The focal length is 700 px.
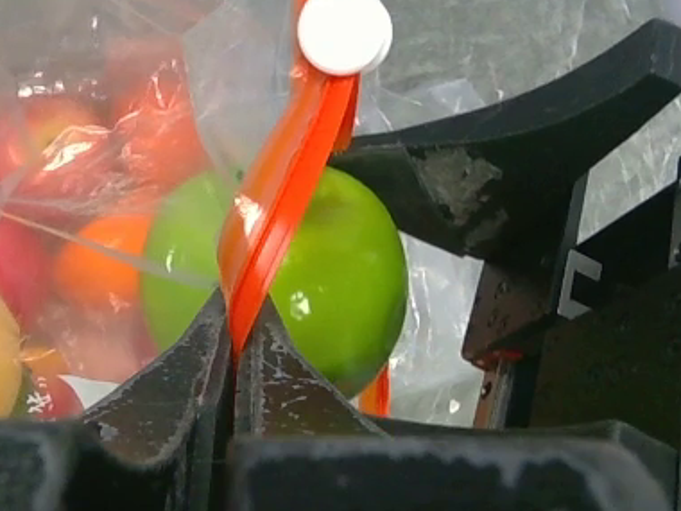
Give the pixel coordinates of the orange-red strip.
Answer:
(276, 169)

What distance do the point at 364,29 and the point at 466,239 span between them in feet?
0.402

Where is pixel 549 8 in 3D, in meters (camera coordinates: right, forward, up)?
(0.209, 0.713, 0.249)

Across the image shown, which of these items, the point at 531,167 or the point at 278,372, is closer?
the point at 278,372

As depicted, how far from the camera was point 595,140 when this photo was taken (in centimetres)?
18.4

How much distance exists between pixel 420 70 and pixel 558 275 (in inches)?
18.07

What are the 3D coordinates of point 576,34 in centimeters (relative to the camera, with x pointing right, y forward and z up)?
(23.8, 72.2, 22.4)

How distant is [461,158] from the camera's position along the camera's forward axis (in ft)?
0.669

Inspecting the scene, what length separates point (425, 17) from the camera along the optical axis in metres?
0.635

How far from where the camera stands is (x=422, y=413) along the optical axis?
0.536 m

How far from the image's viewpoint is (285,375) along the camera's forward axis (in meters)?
0.099

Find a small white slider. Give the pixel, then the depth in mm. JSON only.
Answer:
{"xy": [344, 29], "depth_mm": 120}

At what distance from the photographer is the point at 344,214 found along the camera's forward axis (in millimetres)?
202

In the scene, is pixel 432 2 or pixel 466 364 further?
pixel 432 2

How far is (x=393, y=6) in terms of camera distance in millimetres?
622

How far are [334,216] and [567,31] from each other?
604 mm

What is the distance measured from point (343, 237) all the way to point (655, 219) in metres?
0.079

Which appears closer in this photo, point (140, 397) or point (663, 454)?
point (140, 397)

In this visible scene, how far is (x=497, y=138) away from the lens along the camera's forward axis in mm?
194
